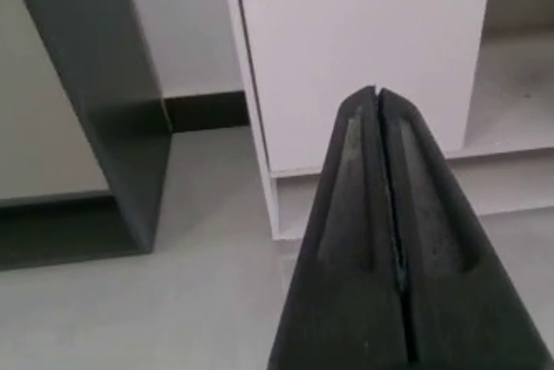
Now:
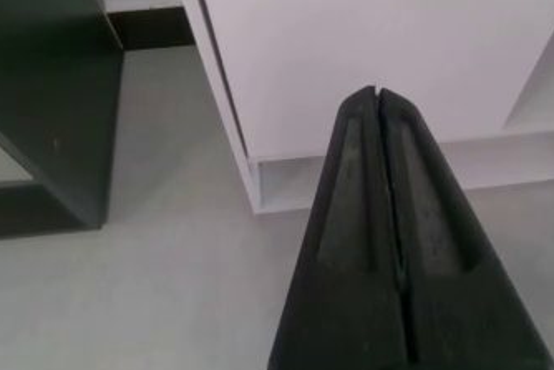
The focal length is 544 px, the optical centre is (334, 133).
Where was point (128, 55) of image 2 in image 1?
[175, 136]
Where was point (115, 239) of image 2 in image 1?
[160, 264]
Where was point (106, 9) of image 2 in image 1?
[163, 95]
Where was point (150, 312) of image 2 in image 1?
[185, 319]
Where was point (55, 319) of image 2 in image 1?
[106, 325]
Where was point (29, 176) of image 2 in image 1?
[105, 186]
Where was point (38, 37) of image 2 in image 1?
[121, 92]
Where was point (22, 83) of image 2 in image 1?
[110, 117]
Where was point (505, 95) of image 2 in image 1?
[458, 114]
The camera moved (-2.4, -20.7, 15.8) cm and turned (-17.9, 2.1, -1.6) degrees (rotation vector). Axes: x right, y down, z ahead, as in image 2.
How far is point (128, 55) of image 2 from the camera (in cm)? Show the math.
Same point in image 1: (175, 136)
Lens distortion: small
Without the rotation = (175, 136) rotated by (17.9, -2.1, 1.6) degrees = (147, -46)
Parallax in y = -46 - 55 = -101 px
Pixels from centre = -46 - 133 = -179 px
Depth = (focal length * move down - pixels from centre * move ahead) / parallax = (544 * (-20.7) - (-179) * 15.8) / (-101) = (-11260.8 - (-2828.2)) / (-101) = -8432.6 / (-101) = 83.5 cm
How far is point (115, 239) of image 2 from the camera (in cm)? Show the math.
Same point in image 1: (160, 264)
Lens distortion: small
Without the rotation = (160, 264) rotated by (17.9, -2.1, 1.6) degrees = (141, 87)
Parallax in y = 87 - 239 = -152 px
Pixels from centre = 87 - 133 = -46 px
Depth = (focal length * move down - pixels from centre * move ahead) / parallax = (544 * (-20.7) - (-46) * 15.8) / (-152) = (-11260.8 - (-726.8)) / (-152) = -10534 / (-152) = 69.3 cm
